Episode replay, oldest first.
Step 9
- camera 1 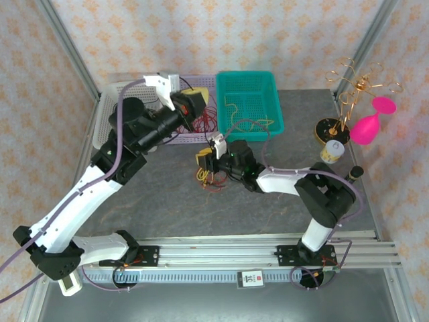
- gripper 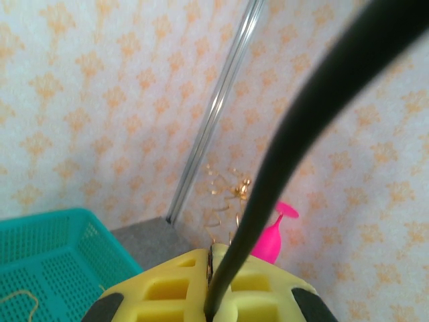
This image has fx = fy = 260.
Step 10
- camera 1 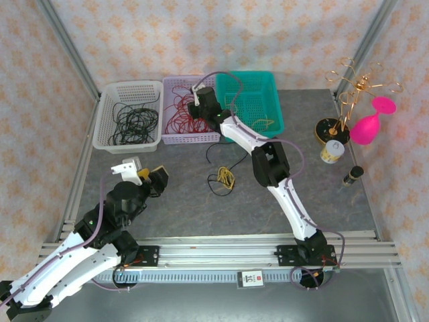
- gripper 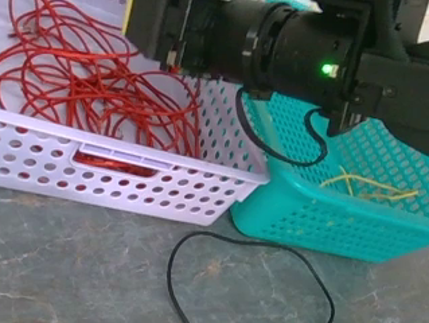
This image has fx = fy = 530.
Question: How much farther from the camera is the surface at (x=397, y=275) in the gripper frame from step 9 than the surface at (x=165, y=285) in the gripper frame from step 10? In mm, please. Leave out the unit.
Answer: 188

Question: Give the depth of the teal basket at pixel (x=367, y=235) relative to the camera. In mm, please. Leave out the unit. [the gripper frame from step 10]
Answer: 507

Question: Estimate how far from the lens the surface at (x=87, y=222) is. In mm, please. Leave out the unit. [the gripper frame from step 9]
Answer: 666

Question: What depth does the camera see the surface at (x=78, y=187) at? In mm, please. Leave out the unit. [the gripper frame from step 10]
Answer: 395

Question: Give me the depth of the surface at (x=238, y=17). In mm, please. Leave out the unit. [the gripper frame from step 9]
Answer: 760

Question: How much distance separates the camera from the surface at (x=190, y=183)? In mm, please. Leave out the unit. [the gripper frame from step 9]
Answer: 953

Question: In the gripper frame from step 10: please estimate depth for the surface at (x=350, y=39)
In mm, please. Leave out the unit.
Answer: 320

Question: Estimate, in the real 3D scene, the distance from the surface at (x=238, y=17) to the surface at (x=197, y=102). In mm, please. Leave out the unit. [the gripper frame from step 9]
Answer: 274

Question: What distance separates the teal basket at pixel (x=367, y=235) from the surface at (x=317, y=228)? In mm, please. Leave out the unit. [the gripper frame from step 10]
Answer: 53

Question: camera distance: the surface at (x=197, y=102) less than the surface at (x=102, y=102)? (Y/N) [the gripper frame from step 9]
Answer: N

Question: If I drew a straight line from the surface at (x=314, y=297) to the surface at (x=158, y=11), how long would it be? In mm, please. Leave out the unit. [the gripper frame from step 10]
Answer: 291

